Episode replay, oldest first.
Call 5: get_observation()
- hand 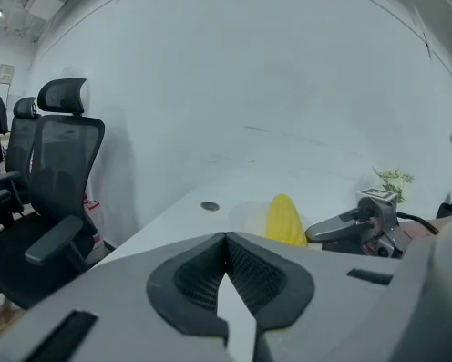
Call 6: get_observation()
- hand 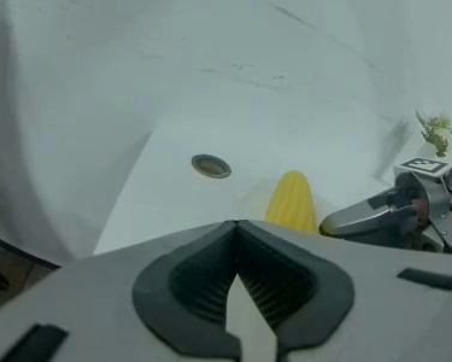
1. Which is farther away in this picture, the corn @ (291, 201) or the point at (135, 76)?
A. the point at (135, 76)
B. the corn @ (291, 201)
A
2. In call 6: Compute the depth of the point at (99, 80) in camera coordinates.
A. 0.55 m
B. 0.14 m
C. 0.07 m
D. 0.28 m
D
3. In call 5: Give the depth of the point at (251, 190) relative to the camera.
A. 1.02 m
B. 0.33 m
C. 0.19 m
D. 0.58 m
D
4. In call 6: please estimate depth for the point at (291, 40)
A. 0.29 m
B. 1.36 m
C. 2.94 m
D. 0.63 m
A
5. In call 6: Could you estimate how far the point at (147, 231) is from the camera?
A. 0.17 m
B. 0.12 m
A
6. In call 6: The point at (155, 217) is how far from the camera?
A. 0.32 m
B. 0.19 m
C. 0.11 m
B
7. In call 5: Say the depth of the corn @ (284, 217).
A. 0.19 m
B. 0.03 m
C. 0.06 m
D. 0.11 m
A
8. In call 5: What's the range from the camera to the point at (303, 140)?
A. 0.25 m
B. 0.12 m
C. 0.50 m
C
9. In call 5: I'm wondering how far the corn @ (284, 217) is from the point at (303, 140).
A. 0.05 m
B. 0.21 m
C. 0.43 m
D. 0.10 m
C
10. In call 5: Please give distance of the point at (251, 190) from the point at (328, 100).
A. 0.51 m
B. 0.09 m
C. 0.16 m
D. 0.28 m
A
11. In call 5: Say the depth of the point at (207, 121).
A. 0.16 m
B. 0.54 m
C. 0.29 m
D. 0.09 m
B
